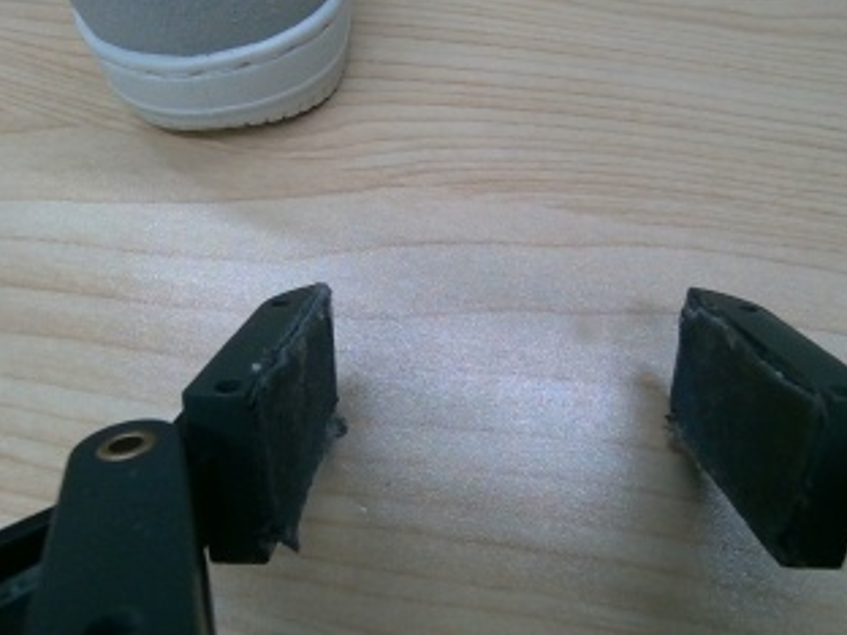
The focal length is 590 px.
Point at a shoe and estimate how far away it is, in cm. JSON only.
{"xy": [221, 55], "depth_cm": 11.9}
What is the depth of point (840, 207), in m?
0.131
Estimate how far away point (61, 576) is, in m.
0.047
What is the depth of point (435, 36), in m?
0.157
